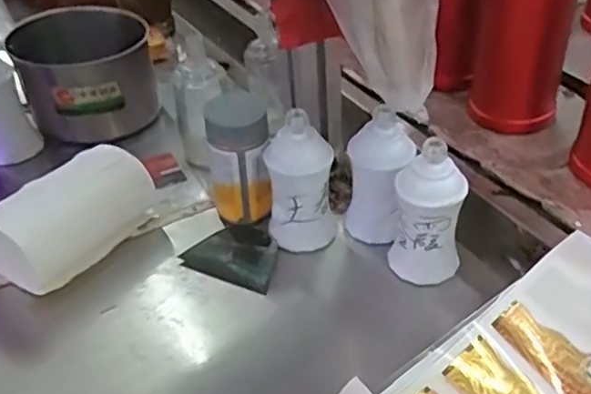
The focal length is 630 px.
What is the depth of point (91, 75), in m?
0.611
